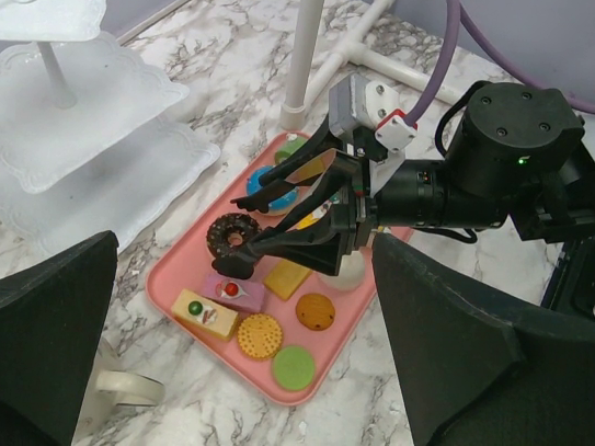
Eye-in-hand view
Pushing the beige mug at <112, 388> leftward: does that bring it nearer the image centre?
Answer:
No.
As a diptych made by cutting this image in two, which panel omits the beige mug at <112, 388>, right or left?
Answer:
Right.
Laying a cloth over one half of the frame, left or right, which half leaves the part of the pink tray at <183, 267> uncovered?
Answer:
Right.
